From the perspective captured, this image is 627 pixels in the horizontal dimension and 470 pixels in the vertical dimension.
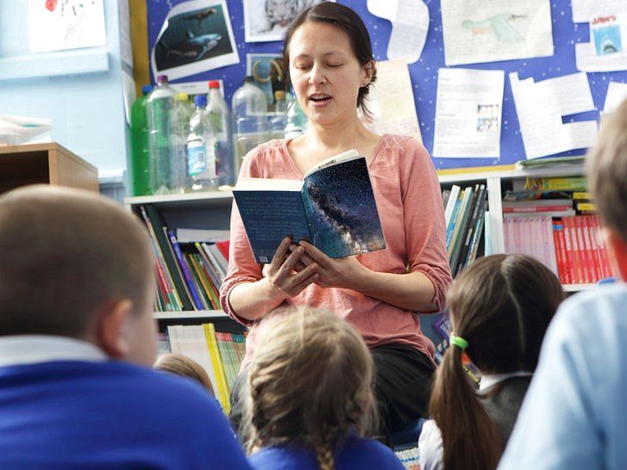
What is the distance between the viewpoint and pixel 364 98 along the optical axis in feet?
6.80

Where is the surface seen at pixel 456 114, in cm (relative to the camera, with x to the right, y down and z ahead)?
(44, -37, 271)

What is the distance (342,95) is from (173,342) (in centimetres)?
109

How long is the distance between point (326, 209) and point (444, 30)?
137cm

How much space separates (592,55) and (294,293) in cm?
147

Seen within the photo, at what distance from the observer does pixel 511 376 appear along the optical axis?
1.30 m

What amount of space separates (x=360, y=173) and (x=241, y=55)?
143 centimetres

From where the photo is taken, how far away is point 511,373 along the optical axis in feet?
4.27

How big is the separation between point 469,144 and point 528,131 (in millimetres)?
183

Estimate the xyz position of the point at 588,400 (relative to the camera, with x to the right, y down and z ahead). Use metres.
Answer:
(0.20, 0.12, 0.64)

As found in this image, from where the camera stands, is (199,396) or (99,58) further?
(99,58)

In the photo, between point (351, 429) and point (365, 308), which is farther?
point (365, 308)

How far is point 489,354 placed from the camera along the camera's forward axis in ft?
4.26

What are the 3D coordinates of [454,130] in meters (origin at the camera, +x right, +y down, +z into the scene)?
(0.44, -0.32, 2.71)

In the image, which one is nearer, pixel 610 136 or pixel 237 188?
pixel 610 136

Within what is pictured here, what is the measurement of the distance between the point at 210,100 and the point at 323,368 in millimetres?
1773

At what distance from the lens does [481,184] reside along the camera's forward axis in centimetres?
254

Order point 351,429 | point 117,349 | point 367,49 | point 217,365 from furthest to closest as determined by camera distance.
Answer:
point 217,365 → point 367,49 → point 351,429 → point 117,349

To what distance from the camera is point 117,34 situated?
2774 millimetres

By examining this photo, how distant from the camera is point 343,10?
192 cm

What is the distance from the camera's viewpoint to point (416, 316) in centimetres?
181

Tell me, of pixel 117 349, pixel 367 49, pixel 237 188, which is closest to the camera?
pixel 117 349

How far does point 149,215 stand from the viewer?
8.80 feet
